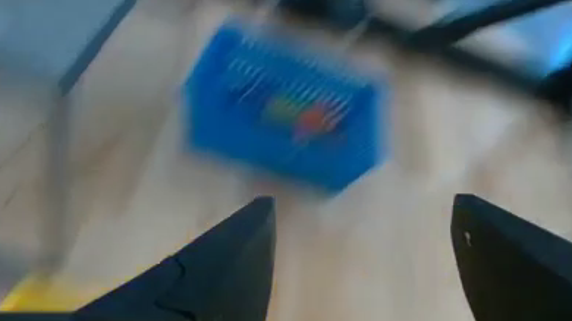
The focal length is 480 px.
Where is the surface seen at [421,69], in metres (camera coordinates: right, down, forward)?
(0.165, -0.111, 0.562)

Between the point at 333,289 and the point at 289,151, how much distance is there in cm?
10.4

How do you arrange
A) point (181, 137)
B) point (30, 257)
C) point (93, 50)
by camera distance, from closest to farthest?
point (93, 50) < point (30, 257) < point (181, 137)

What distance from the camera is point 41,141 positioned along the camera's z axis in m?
0.331

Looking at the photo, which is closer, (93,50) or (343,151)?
(93,50)

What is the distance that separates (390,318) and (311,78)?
0.215 m

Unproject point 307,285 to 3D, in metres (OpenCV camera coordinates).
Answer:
(0.015, 0.083, 0.322)

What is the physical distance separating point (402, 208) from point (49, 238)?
0.259 meters

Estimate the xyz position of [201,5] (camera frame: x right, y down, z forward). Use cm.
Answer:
(-8.8, -16.3, 49.8)

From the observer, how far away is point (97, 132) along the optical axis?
35.0cm

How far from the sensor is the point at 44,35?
17.6cm

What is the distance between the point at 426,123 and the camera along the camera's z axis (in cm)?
48.9

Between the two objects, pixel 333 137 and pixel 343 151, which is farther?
pixel 333 137

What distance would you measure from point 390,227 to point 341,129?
0.334 ft

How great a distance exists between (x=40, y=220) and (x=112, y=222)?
39 millimetres

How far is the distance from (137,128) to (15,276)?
0.434 ft

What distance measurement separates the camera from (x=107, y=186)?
1.062 ft

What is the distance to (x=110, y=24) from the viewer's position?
200 millimetres

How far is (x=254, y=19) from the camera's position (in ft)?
1.679

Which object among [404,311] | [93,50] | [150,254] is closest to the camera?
[93,50]

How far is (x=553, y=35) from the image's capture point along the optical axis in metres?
0.641

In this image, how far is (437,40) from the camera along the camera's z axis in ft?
1.925

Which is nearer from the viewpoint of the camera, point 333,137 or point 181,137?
point 181,137
